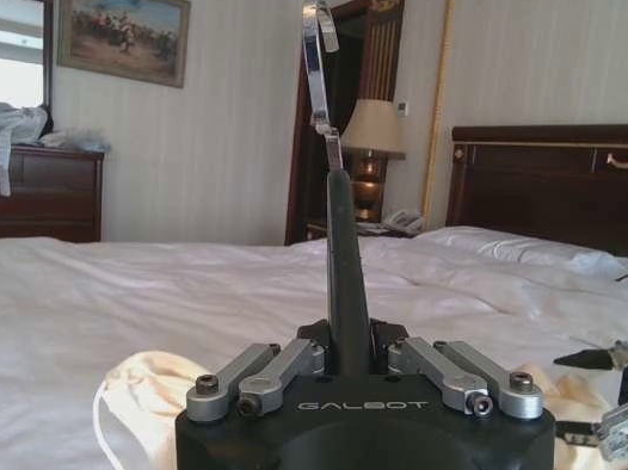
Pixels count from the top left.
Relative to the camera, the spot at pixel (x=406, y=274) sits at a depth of 143 centimeters.
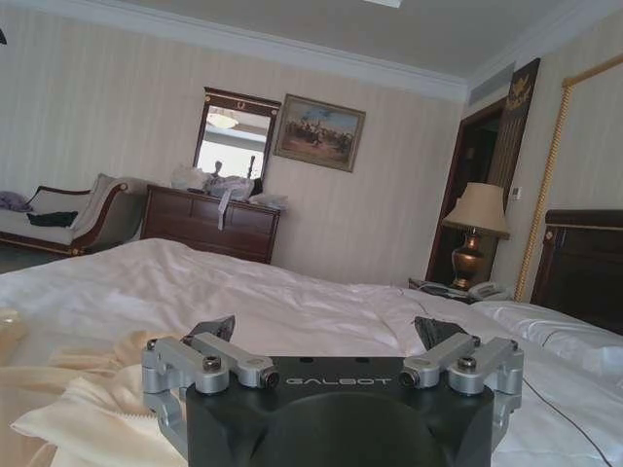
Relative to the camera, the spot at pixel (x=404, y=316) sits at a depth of 118 centimeters.
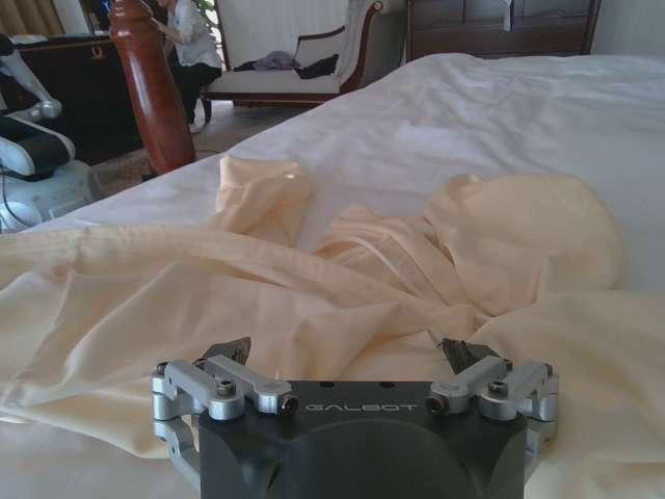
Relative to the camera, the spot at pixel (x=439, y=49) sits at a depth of 282 centimeters.
